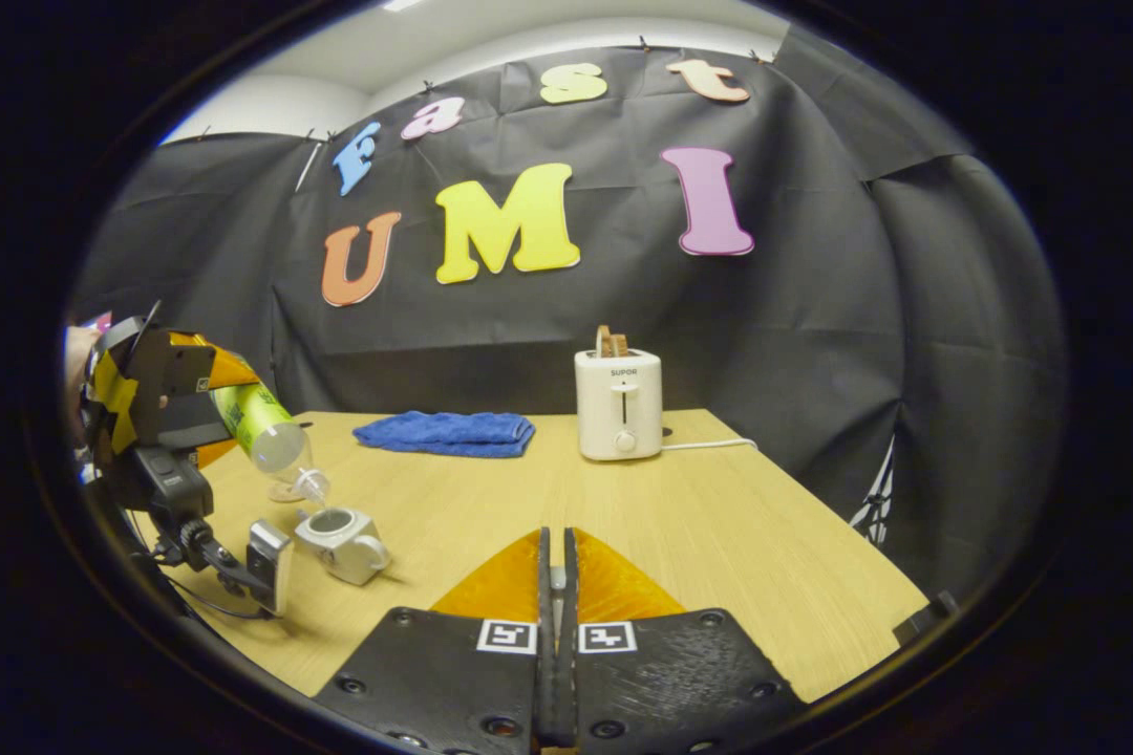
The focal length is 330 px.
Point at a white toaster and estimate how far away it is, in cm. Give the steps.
Position in the image: (618, 381)
Opposite edges: (577, 406), (661, 403)
Size in pixels = sqrt((661 - 577)**2 + (406 - 403)**2) = 84 px
Real size ~ 12.1 cm
Depth = focal length * real size / size in pixels = 330 * 12.1 / 84 = 47.5 cm
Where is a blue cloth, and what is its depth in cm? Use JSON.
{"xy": [488, 436], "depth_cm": 55.8}
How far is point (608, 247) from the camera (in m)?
0.638
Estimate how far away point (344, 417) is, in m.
0.783
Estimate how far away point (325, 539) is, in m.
0.183
